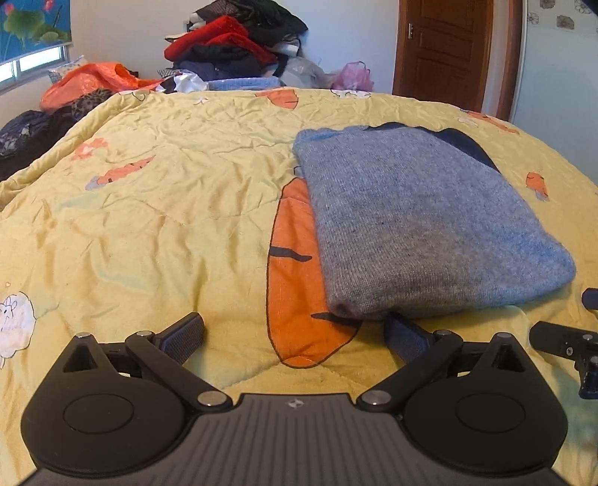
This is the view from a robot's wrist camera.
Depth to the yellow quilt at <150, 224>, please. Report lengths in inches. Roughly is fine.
About 8 in from the camera.
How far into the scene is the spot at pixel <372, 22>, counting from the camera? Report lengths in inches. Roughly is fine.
Estimated at 63 in.
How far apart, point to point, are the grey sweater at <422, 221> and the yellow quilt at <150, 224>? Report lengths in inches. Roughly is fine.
Around 8 in, point to point.
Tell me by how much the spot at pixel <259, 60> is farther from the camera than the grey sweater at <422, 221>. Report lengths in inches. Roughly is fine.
The spot at pixel <259, 60> is 50 in farther back.
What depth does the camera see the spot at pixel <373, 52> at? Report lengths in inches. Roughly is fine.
It's roughly 70 in from the lens.
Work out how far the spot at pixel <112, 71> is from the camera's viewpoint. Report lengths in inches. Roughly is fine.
Looks like 25 in.
